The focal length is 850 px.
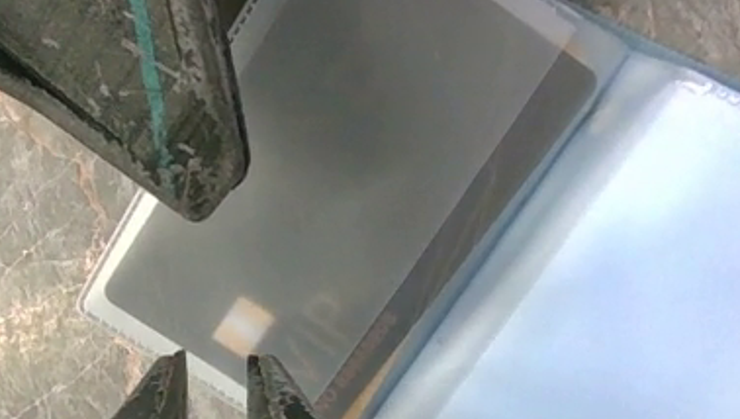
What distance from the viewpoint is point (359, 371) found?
0.17 metres

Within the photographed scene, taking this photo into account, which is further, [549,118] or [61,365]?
[61,365]

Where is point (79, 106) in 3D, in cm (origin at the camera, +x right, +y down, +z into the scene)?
(-4.1, -1.5, 11.6)

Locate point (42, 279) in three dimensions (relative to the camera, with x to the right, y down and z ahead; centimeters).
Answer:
(-8.9, 1.9, 21.8)

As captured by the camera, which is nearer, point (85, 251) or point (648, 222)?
point (648, 222)

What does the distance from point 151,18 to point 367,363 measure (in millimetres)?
83

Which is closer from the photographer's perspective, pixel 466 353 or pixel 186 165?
pixel 186 165

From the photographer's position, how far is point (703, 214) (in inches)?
5.63

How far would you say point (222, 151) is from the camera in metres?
0.12

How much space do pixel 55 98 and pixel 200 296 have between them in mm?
72

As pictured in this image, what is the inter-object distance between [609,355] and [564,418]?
0.042 feet

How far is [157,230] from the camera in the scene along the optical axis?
182 mm

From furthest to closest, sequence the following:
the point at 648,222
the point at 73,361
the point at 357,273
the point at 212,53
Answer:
the point at 73,361, the point at 357,273, the point at 648,222, the point at 212,53

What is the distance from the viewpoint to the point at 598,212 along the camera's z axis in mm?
152

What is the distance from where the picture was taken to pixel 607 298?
148mm

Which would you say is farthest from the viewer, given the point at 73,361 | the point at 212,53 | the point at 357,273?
the point at 73,361

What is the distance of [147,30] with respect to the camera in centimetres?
11.1

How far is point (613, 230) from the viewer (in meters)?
0.15

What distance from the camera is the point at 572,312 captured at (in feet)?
0.49

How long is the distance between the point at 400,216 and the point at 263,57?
1.71 inches

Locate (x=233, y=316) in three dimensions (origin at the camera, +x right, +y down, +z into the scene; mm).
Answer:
(-29, 22, 175)

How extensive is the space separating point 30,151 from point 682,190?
165 mm

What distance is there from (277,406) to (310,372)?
0.192ft
